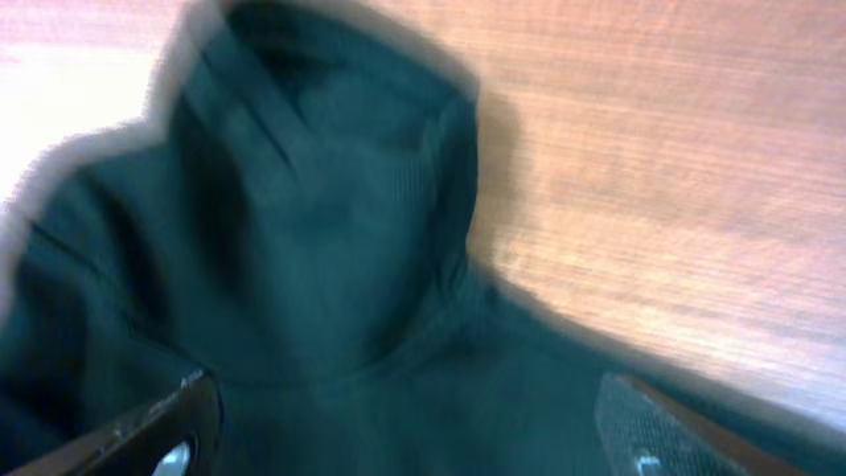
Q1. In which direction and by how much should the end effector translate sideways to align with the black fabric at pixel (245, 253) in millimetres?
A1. 65 millimetres left

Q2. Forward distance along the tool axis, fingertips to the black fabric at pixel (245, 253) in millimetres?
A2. 69 millimetres

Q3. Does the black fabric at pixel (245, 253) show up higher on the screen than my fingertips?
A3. yes

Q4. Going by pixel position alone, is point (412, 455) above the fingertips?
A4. no

